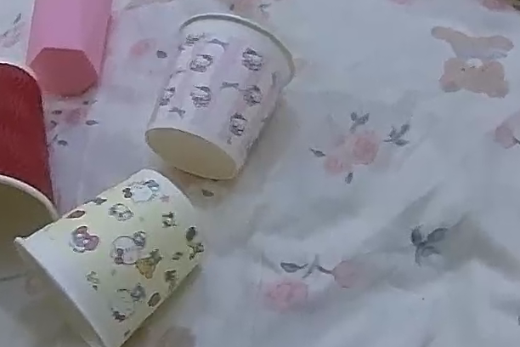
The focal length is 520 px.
1. Which image direction, right or left, takes a centred tool toward the faceted pink cup seen at (69, 27)?
left
2. If you're looking at the pink-patterned cup seen at (220, 95) in the image and want to look at the faceted pink cup seen at (69, 27) next, which way do you shift your gaze, left or right?
left
3. If you crop this photo from the top edge downward, is the pink-patterned cup seen at (220, 95) the last of the two to be cut away, compared with the faceted pink cup seen at (69, 27)?
yes
4. Say the cartoon-print cup seen at (118, 257) is blown leftward. Does it drift toward the middle or the edge of the image?
the edge
5. Cutting a taut straight cable from the camera to each object, which object, the cartoon-print cup seen at (118, 257) or the faceted pink cup seen at (69, 27), gets the longer cable?
the faceted pink cup
6. Relative to the cartoon-print cup seen at (118, 257), is steering to the right a move toward or away from it?
away from
